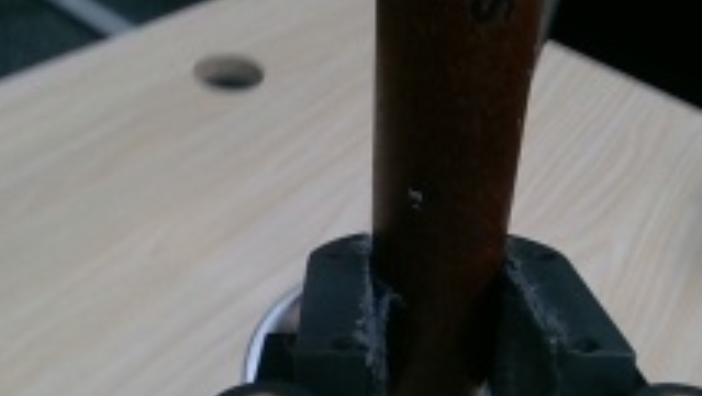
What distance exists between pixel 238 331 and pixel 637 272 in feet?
0.790

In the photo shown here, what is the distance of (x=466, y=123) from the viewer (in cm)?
8.1

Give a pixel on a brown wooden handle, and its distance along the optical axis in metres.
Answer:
(456, 120), 0.081 metres

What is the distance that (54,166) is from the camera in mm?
409

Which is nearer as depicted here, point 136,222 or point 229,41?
point 136,222

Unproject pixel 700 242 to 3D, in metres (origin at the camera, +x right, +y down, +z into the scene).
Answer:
(0.225, 0.029, 0.453)

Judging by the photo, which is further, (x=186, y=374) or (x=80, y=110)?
(x=80, y=110)

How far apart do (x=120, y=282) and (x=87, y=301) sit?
19 mm

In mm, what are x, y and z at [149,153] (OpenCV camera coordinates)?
(-119, -26, 432)

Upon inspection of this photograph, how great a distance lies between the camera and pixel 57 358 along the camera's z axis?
0.314 m

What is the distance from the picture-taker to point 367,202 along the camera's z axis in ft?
1.407

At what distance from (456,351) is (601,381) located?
0.084 feet

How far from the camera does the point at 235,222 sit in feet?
1.304

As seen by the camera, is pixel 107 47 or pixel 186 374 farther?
pixel 107 47

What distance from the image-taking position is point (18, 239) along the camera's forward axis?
1.191 ft

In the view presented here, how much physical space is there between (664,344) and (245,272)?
22.9 cm

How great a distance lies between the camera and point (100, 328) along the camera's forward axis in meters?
0.330

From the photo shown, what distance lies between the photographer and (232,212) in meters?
0.403
